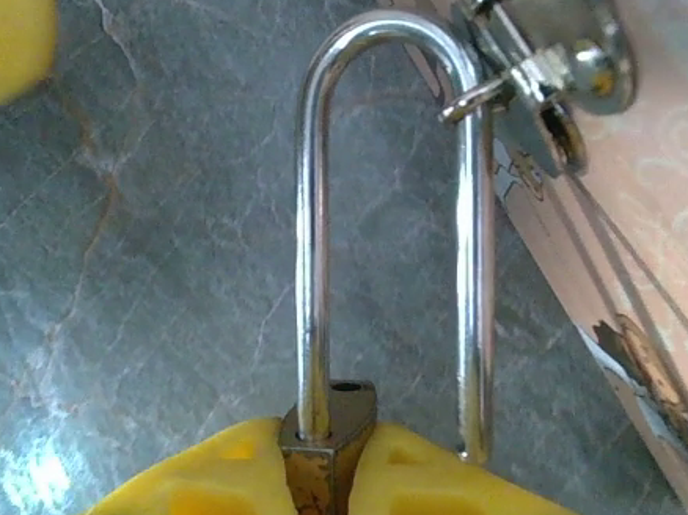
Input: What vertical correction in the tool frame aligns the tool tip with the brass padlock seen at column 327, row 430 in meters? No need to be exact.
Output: 0.01 up
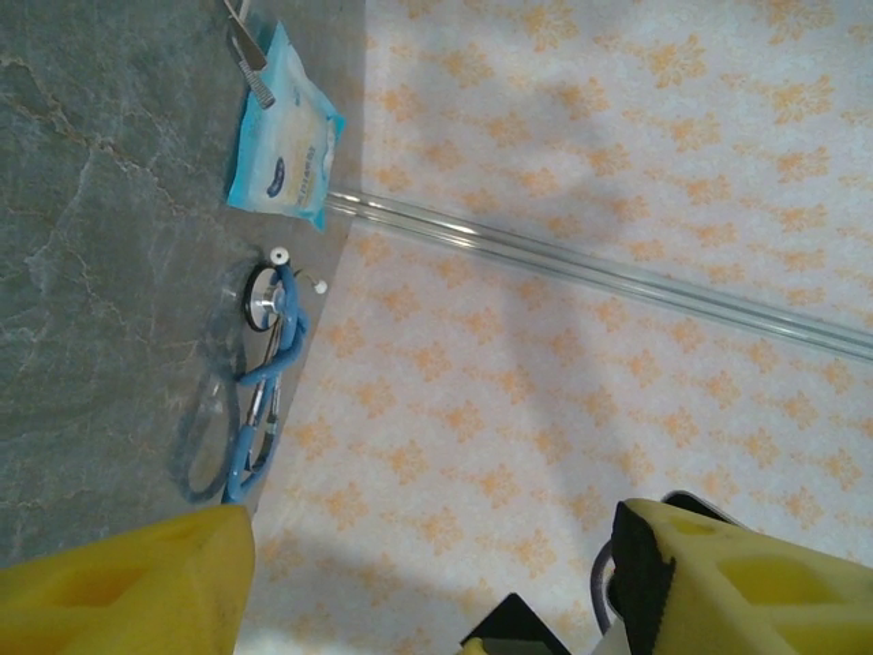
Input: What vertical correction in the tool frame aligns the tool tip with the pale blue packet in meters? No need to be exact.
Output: 0.03 up
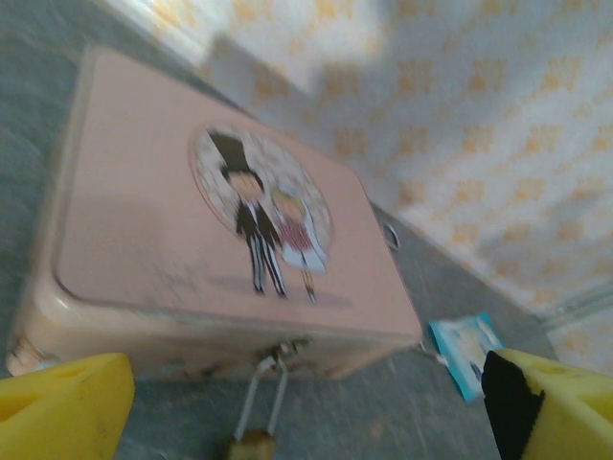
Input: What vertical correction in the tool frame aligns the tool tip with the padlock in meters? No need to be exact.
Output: 0.13 down
